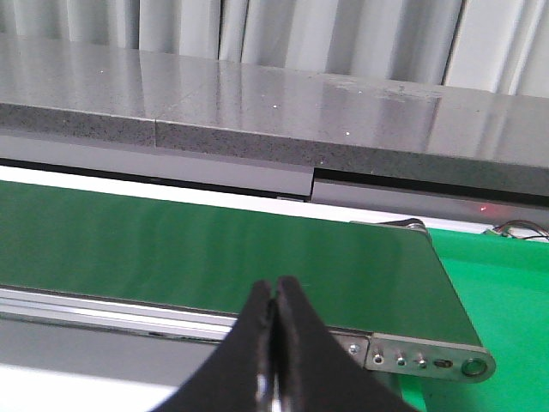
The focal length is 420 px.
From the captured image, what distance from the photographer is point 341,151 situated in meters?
0.560

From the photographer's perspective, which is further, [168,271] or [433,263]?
[433,263]

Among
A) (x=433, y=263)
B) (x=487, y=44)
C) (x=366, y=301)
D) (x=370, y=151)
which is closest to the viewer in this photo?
(x=366, y=301)

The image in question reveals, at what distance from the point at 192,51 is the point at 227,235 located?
0.867 meters

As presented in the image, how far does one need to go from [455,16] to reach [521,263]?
0.797 meters

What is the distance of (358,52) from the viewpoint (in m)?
1.129

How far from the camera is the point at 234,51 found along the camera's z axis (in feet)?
3.631

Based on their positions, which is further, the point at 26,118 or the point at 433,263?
the point at 26,118

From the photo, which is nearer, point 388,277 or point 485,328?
point 388,277

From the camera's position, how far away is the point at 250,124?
0.589 metres

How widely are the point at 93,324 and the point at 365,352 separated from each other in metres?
0.184

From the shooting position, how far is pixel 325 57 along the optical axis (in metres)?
1.083

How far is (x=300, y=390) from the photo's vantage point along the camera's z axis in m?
0.066

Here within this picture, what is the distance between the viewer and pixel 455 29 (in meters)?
1.082

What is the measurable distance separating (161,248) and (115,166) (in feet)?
0.995

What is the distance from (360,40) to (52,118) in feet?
2.686

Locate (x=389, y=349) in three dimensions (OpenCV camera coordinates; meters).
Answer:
(0.075, 0.099, 0.274)

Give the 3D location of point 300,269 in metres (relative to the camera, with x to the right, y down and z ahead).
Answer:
(0.023, 0.058, 0.335)

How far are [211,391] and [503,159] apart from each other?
0.601m

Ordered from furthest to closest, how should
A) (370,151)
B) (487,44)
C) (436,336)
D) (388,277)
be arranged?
(487,44), (370,151), (388,277), (436,336)

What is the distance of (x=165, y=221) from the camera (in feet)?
1.247

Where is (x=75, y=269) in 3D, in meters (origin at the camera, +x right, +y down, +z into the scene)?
(-0.142, 0.053, 0.307)

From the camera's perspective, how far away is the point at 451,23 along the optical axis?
1069mm
